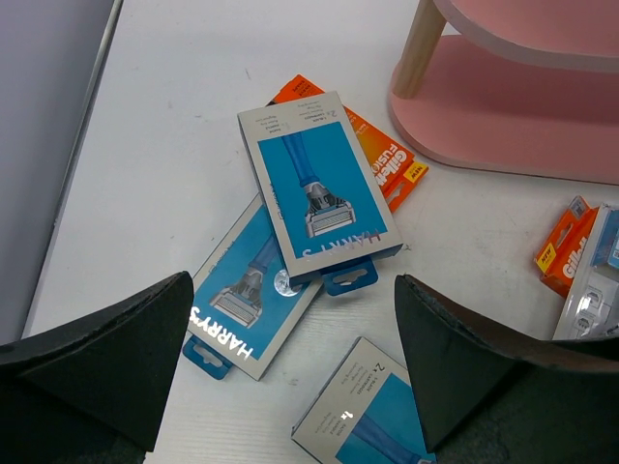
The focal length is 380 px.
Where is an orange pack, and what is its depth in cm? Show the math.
Pixel: (557, 260)
Endpoints: (548, 285), (580, 196)
Span in the image = √((580 - 548)² + (285 - 196)²) = 95 px
Physical span ≈ 10.6 cm
Distance = focal length · physical span / span in the image = 380 · 10.6 / 95 = 42.4 cm
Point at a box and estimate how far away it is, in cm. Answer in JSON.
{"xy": [362, 420], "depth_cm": 34.1}
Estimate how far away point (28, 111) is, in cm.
43.2
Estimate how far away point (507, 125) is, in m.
0.435
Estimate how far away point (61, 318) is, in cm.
40.3
